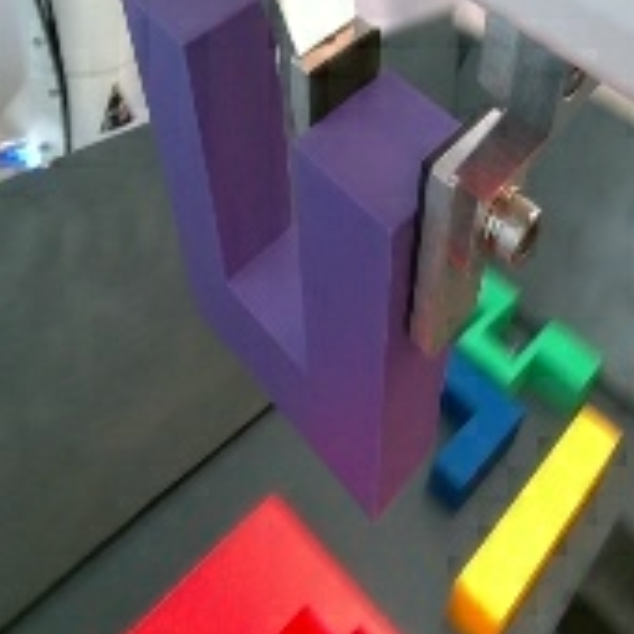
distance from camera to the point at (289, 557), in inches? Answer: 15.1 inches
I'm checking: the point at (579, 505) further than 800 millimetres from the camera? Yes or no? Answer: no
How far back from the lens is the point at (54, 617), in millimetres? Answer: 404 millimetres
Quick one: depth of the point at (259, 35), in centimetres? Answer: 17.4 centimetres
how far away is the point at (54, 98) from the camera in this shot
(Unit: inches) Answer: 22.2 inches
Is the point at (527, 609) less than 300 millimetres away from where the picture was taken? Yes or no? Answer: no
